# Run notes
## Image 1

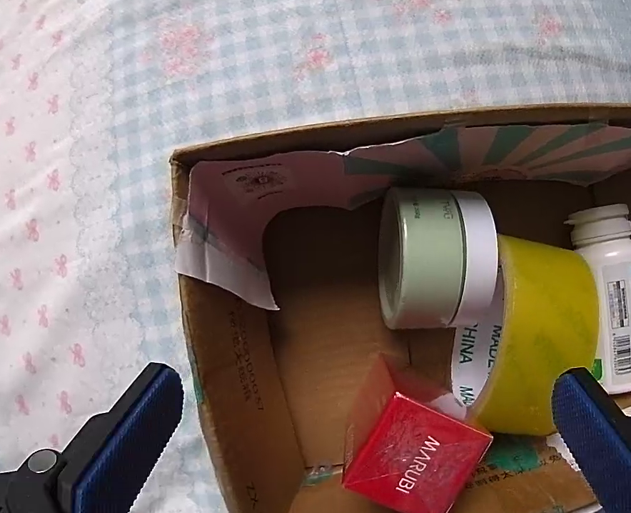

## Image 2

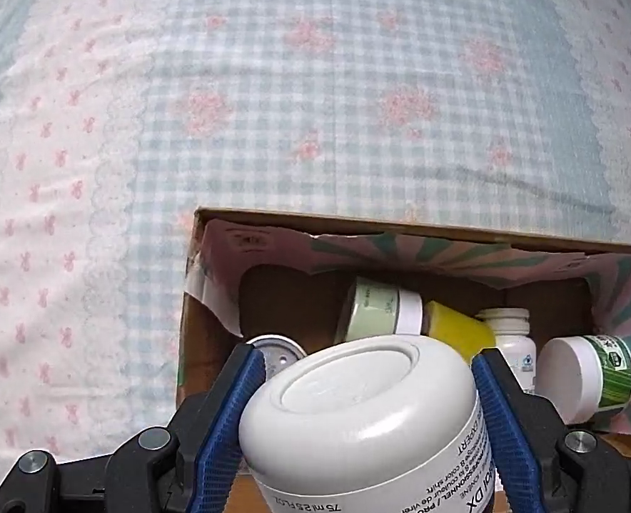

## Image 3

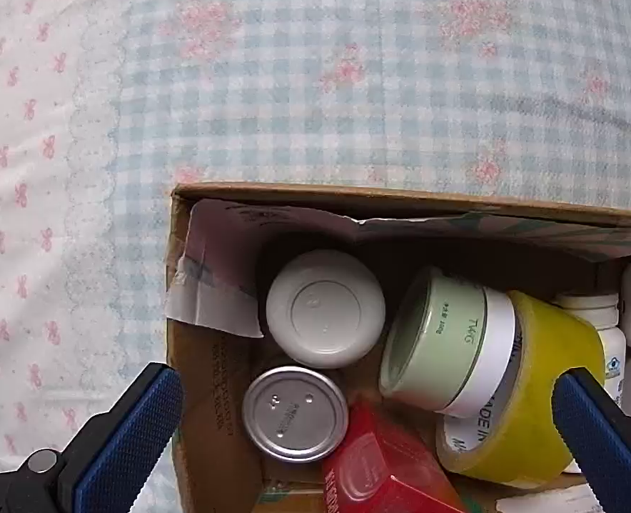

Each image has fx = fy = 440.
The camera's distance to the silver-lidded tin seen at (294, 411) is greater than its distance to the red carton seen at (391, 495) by 67 millimetres.
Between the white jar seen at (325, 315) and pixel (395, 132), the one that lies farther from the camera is pixel (395, 132).
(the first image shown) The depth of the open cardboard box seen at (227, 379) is 171 millimetres.
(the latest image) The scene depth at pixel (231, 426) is 199 millimetres.
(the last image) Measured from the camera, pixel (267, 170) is 240 millimetres away.
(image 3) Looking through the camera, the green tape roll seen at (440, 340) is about 174 millimetres away.
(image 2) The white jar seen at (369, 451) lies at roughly 76 millimetres from the camera.
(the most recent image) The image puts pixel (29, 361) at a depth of 252 millimetres.
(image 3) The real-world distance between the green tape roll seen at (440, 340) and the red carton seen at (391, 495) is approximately 67 millimetres.
